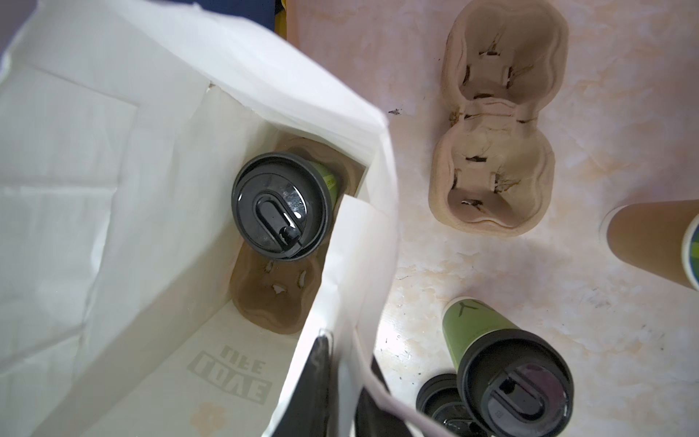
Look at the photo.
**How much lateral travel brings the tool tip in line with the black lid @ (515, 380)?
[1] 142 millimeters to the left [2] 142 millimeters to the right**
2

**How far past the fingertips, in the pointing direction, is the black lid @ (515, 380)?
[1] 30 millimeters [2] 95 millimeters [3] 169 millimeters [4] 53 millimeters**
4

